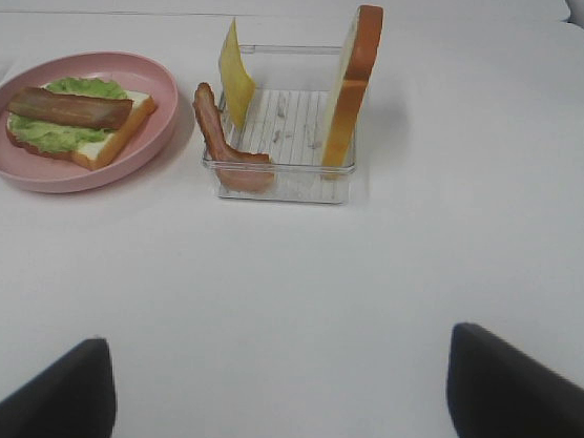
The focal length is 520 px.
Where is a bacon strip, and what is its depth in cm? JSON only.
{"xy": [39, 103], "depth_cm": 54.2}
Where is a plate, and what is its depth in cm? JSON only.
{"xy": [30, 171], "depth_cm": 51.3}
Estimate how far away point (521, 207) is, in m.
0.466
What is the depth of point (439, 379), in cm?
36.7
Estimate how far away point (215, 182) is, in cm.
47.3
